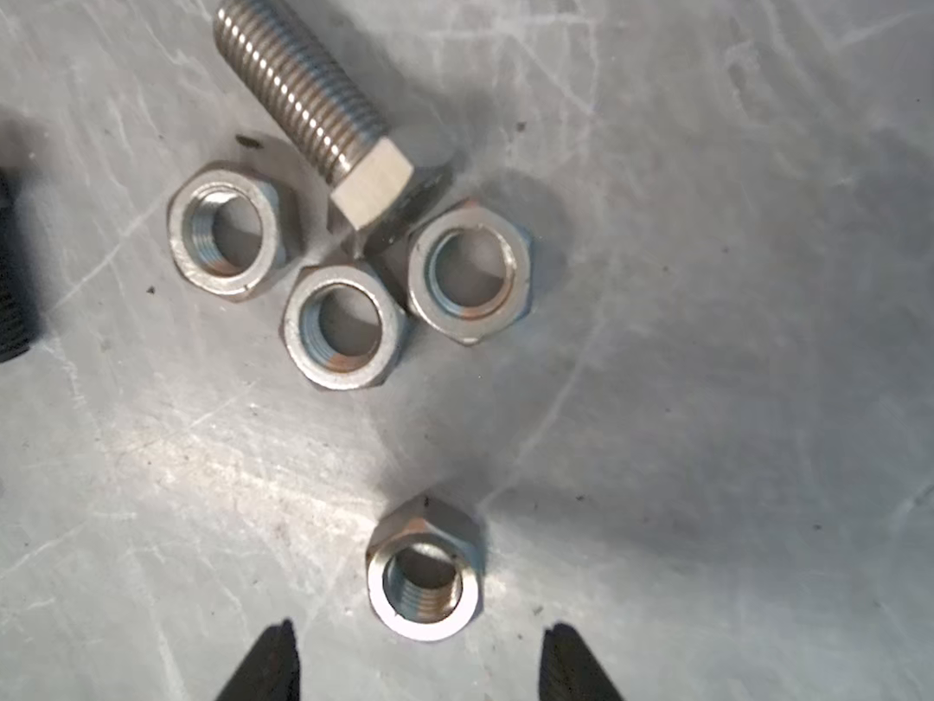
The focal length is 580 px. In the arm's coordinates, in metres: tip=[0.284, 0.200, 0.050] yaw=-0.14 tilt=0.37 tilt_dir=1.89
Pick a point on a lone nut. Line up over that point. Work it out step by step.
Lone nut: pixel (424, 584)
Spot straight below the gripper: (437, 548)
Offset right in the picture: about -0.003 m
Offset up in the picture: about -0.008 m
Picture right, in the arm's axes = (cos(yaw), sin(yaw)) = (cos(-0.14), sin(-0.14)) = (0.990, -0.140)
Picture up, in the arm's axes = (-sin(yaw), cos(yaw)) = (0.140, 0.990)
Move = offset right * picture right + offset up * picture up = -0.003 * (0.990, -0.140) + (-0.008) * (0.140, 0.990) = (-0.004, -0.007) m
Target = tip + move = (0.284, 0.200) + (-0.004, -0.007) = (0.280, 0.193) m
Length of the move = sqrt((-0.004)^2 + (-0.007)^2) = 0.008 m
Lined up to begin with (within 0.02 m)? 0.008 < 0.02, so yes
